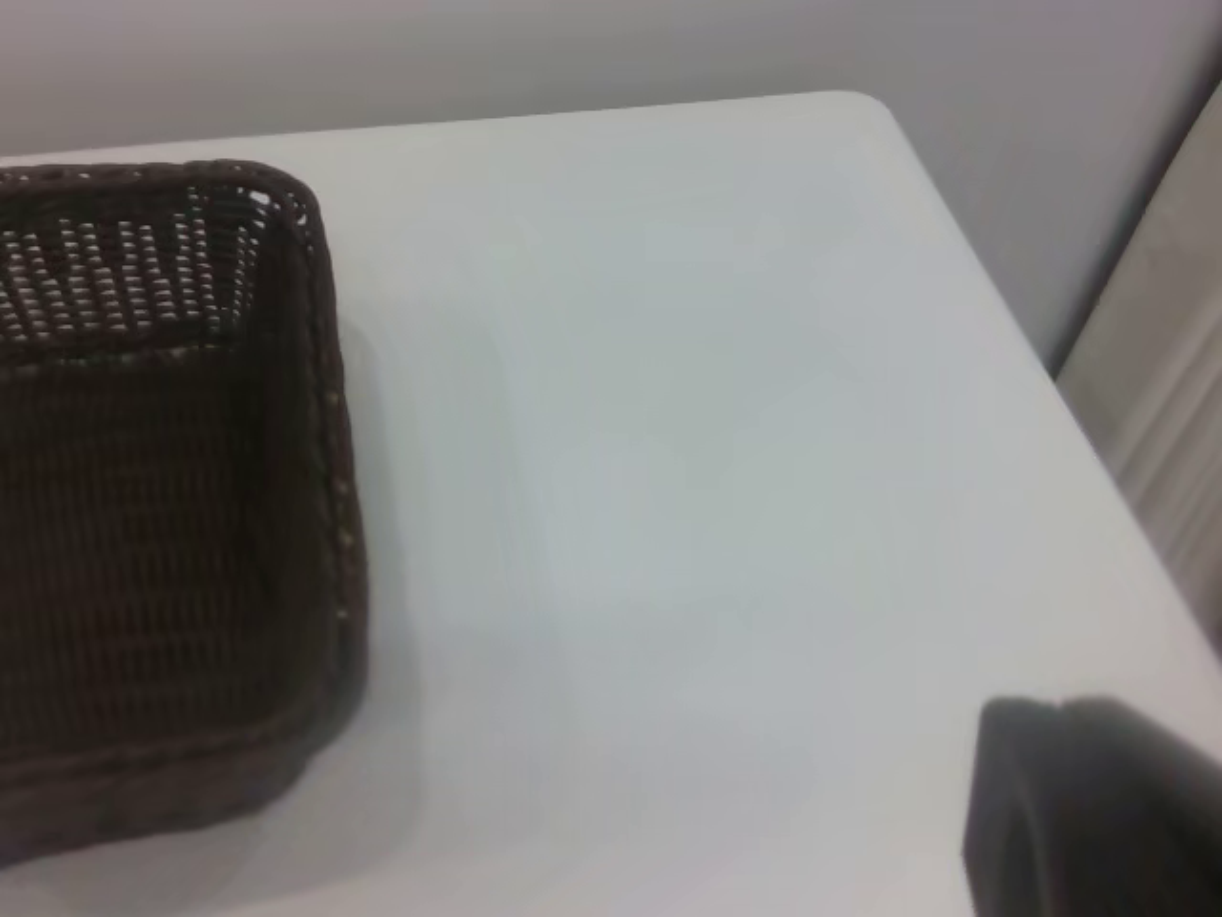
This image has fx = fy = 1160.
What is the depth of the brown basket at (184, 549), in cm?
47.6
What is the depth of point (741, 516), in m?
0.508
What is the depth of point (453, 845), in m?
0.414
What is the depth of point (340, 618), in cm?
37.6
